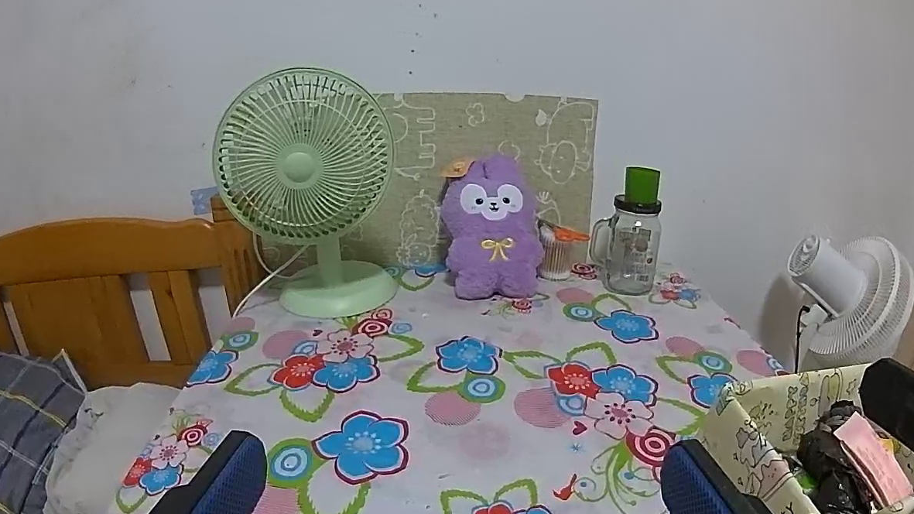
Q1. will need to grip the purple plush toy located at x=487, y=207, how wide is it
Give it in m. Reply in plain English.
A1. About 0.13 meters, judging by the image.

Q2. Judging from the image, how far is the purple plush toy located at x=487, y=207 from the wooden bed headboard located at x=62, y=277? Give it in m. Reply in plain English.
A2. About 0.84 meters apart.

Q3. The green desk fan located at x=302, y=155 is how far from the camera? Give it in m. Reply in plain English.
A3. It's 0.49 meters away.

